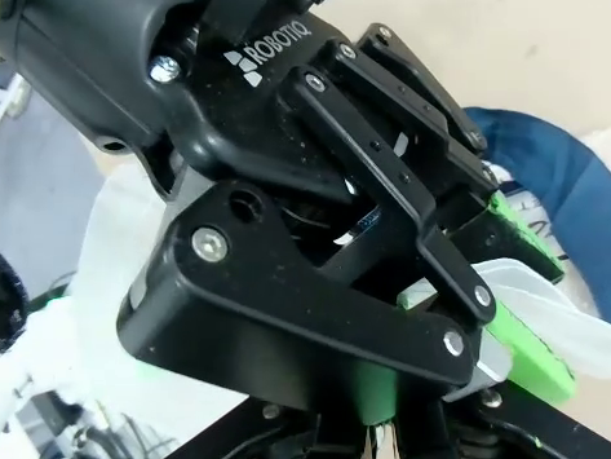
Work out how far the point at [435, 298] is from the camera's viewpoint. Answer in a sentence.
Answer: Relative to the camera, the point at [435, 298] sits at a depth of 10.2 cm.
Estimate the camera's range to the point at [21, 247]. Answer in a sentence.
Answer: The z-distance from the camera to the point at [21, 247] is 208.2 cm.
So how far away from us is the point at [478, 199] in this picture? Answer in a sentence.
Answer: The depth of the point at [478, 199] is 14.1 cm.
